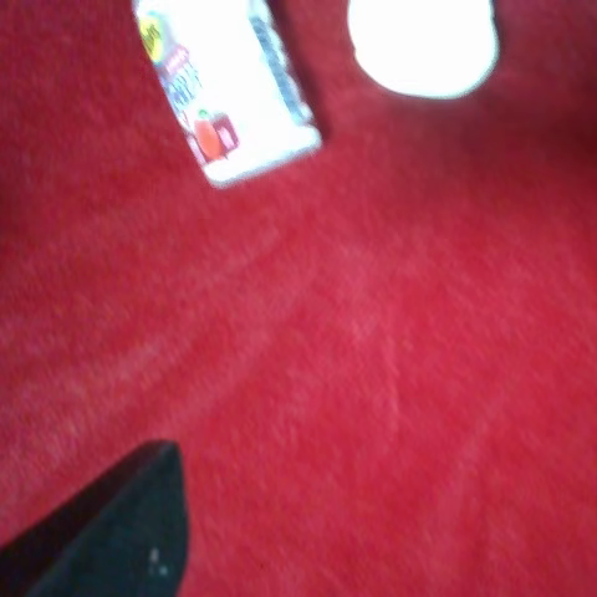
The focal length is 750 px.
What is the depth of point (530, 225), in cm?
28.2
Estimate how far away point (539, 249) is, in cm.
28.4
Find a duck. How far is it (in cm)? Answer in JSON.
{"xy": [423, 45], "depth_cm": 23.8}
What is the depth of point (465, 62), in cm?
24.3
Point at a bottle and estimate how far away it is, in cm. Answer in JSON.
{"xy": [230, 87], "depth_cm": 23.2}
